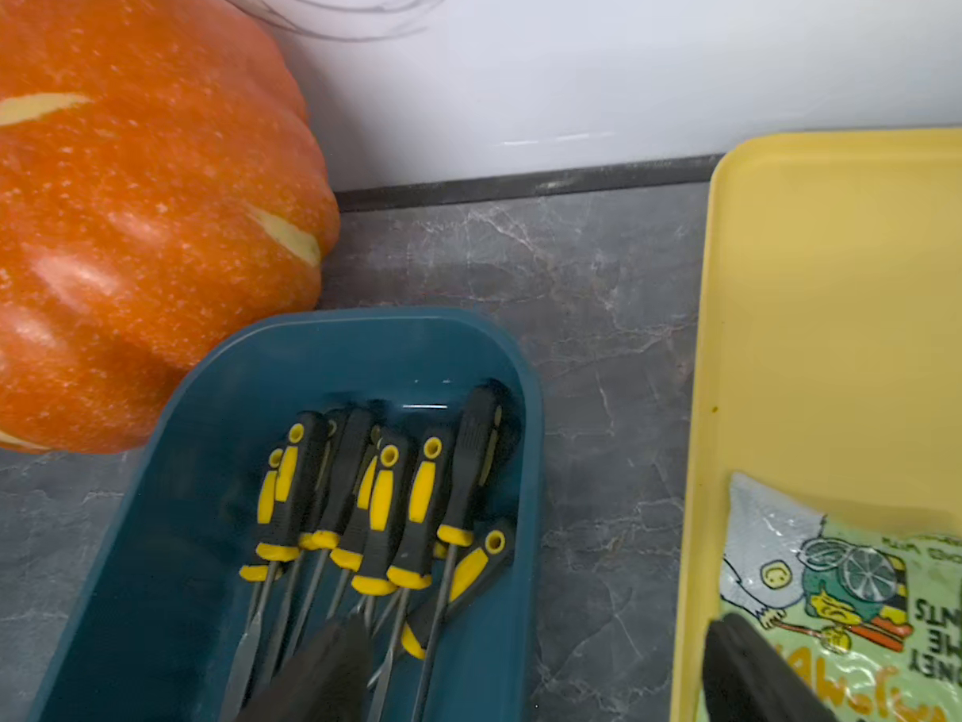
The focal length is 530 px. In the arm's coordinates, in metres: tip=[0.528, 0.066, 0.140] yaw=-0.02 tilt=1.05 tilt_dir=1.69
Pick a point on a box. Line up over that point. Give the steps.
Box: pixel (120, 647)
Going straight down, the gripper lands at: (620, 674)
Error right in the image ≈ -0.188 m
Error up in the image ≈ 0.007 m
Image right, in the arm's axes = (cos(yaw), sin(yaw)) = (cos(-0.02), sin(-0.02)) = (1.000, -0.020)
Image up, in the arm's axes = (-sin(yaw), cos(yaw)) = (0.020, 1.000)
Move = error right · image right + error up · image up = -0.188 · (1.000, -0.020) + 0.007 · (0.020, 1.000) = (-0.188, 0.011) m
New position = tip + move = (0.528, 0.066) + (-0.188, 0.011) = (0.340, 0.077) m
Distance to move = √((-0.188)² + 0.011²) = 0.188 m
Lined up before the move (within 0.02 m)? 0.188 ≥ 0.02, so no
